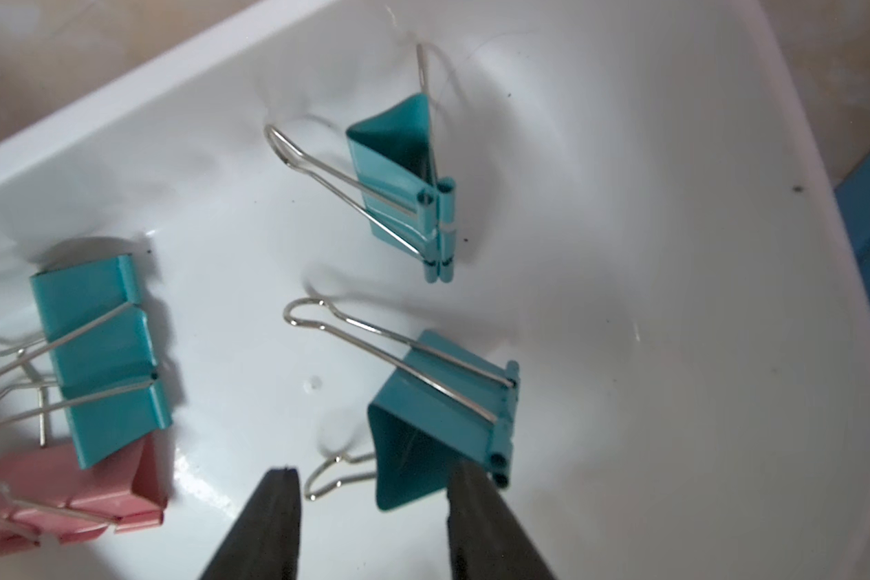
Along the gripper's own axes, the teal binder clip near [443, 403] is offset from the fingertips by 1.9 centimetres to the right, 0.2 centimetres up and 2.5 centimetres forward.
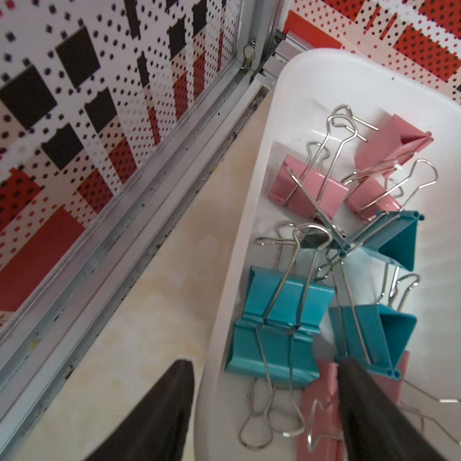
Along the gripper's own axes, the pink clip near [398, 140] is offset from the fingertips by 10.2 centimetres to the right, 5.6 centimetres up and 13.5 centimetres forward.
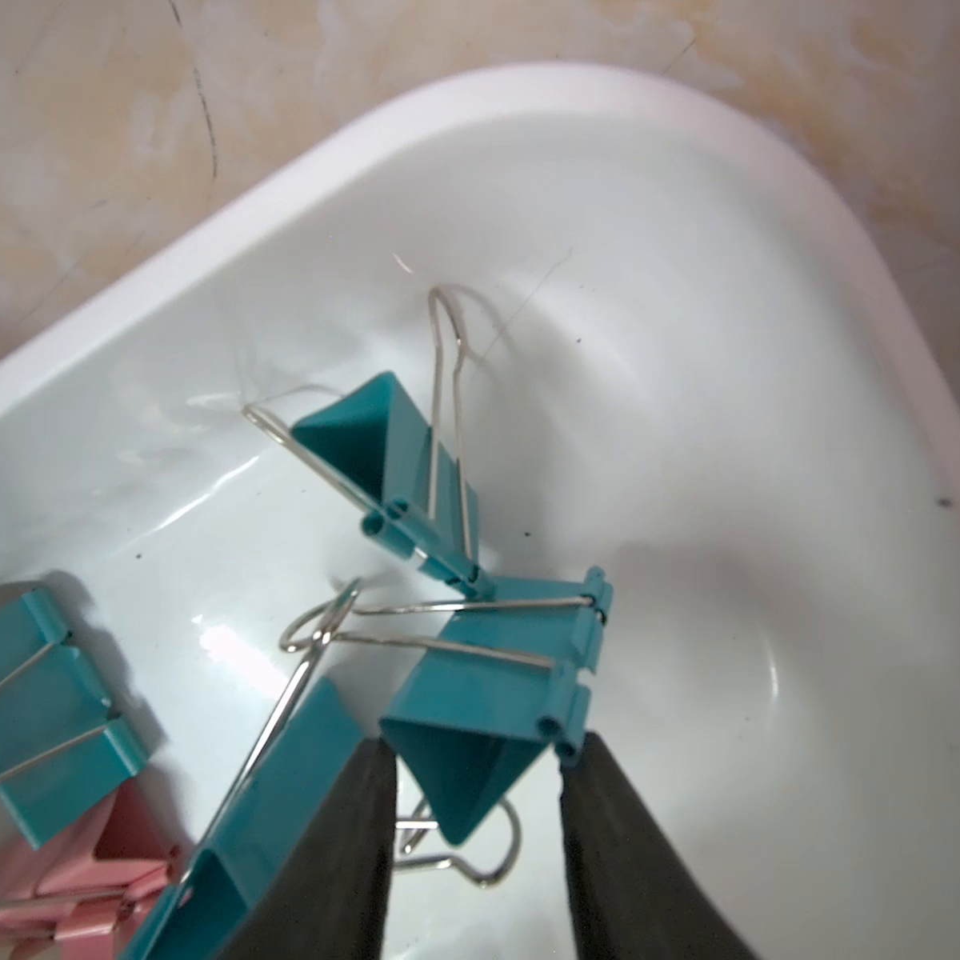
Along the gripper's own axes, the teal binder clip near [357, 434] is offset from the fingertips by 2.1 centimetres to the left, 5.1 centimetres up and 2.6 centimetres forward.
